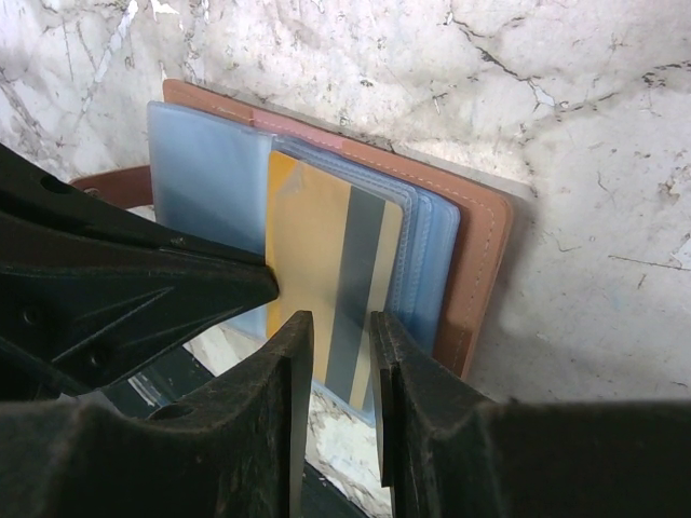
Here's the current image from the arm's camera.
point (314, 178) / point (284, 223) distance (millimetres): 24
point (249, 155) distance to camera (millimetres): 171
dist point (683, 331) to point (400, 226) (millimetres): 75
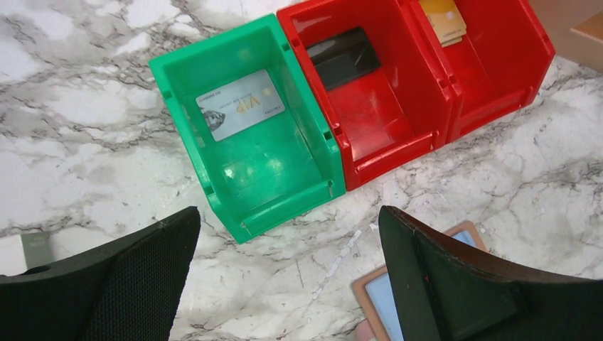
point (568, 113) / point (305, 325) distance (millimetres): 415
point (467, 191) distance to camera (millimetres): 363
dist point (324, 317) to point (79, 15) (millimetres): 427
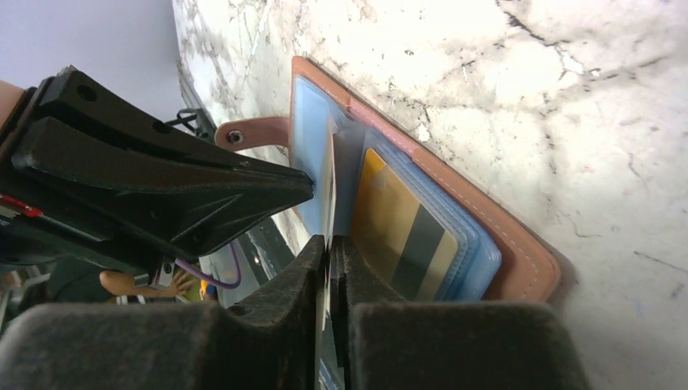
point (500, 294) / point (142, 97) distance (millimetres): 734
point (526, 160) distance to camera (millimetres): 88
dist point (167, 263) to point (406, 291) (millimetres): 140
